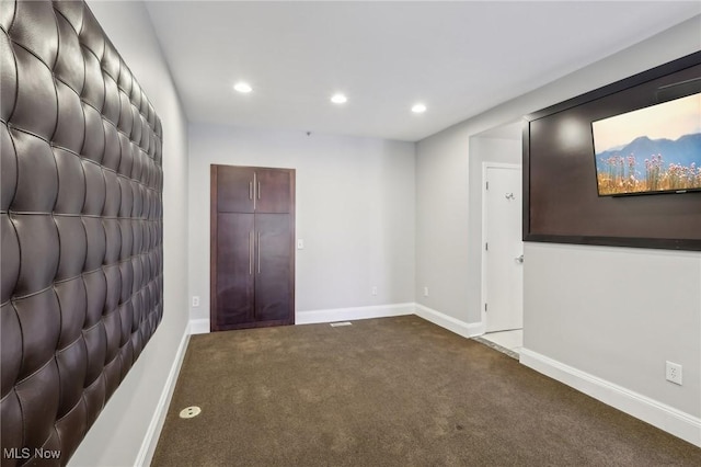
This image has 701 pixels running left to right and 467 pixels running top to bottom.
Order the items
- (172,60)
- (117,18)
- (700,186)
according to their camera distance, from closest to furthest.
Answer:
(117,18), (700,186), (172,60)

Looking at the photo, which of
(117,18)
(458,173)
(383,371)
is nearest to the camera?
(117,18)

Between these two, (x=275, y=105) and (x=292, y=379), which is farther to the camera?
(x=275, y=105)

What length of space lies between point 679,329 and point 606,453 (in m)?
0.92

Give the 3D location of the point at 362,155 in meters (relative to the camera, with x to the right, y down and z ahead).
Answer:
(0.17, -1.13, 4.98)

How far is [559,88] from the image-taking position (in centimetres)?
296

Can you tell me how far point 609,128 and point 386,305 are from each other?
11.3 feet

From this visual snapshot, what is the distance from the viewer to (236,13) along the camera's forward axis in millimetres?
2061

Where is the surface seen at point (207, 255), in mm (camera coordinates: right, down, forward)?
(-1789, 281, 4320)

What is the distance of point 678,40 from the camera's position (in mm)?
2180

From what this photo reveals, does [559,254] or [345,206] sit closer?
[559,254]

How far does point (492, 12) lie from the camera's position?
2041mm

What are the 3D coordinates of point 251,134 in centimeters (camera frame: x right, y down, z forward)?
(-128, -128, 447)

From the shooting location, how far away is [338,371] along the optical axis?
3.16 meters

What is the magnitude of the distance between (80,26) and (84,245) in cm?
58

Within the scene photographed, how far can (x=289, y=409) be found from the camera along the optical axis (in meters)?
2.49

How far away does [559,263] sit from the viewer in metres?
3.00

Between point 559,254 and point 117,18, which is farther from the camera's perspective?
point 559,254

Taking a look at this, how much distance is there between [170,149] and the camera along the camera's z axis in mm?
2705

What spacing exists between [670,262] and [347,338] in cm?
300

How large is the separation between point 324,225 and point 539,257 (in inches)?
105

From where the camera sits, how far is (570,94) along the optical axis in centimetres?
287

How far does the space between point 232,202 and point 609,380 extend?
4.16 m
